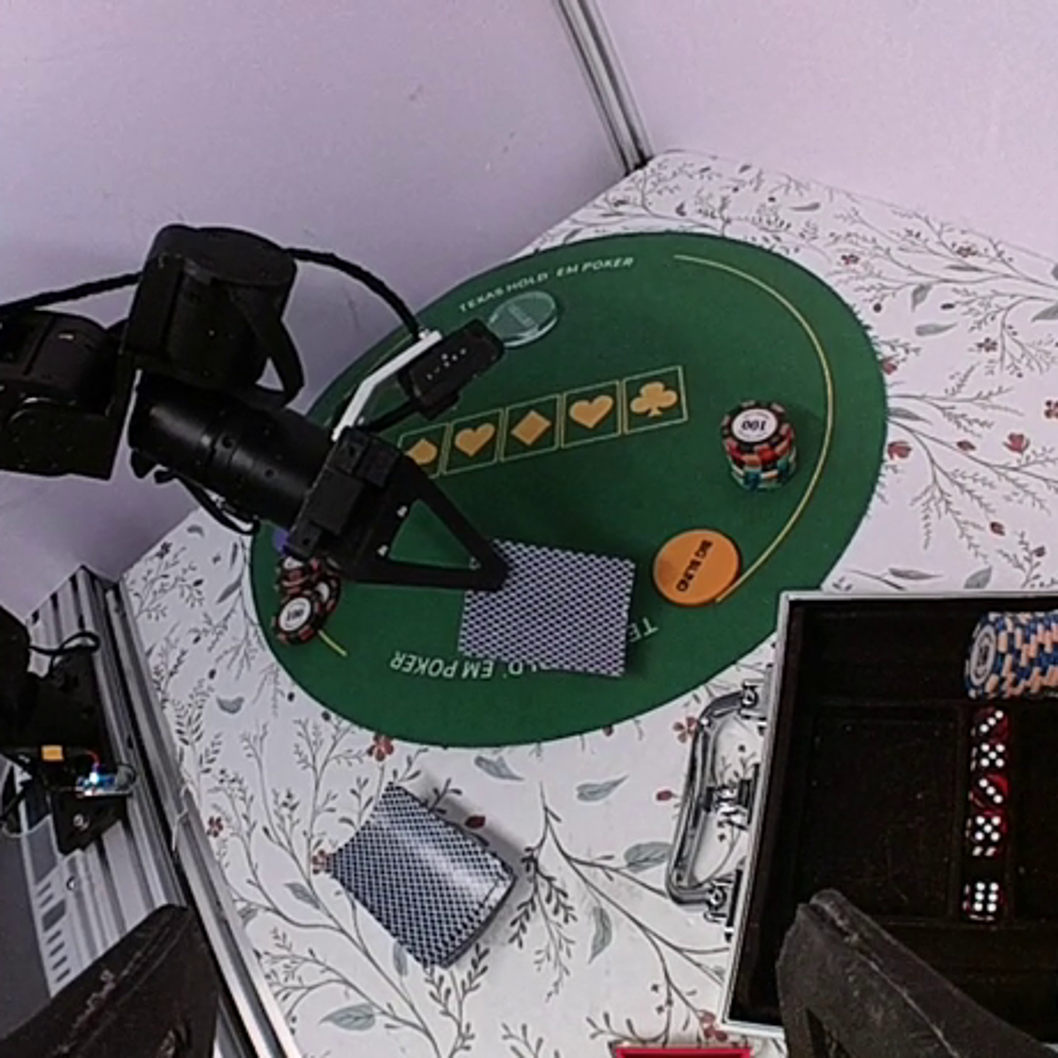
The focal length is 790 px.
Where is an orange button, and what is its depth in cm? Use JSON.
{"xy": [695, 569], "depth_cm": 42.4}
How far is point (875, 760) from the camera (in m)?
0.317
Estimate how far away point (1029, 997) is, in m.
0.226
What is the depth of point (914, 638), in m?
0.333
